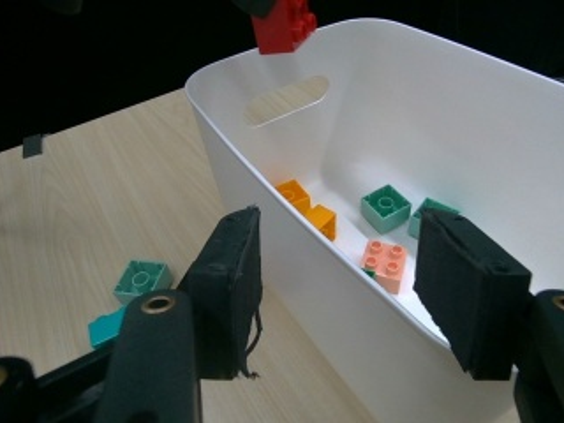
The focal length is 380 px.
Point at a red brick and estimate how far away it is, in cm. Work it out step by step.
Location: (284, 25)
Endpoints: (253, 32), (316, 19)
Size in the image = √((316 - 253)² + (32 - 19)²) = 64 px
Actual size ≈ 3.1 cm
Depth = focal length · actual size / size in the image = 380 · 3.1 / 64 = 18.4 cm
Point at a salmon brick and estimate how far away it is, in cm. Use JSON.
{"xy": [385, 261], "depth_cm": 28.9}
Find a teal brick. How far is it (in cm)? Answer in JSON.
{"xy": [385, 207], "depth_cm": 32.9}
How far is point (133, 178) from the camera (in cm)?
41.4
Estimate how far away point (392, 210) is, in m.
0.332
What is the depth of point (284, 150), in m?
0.345
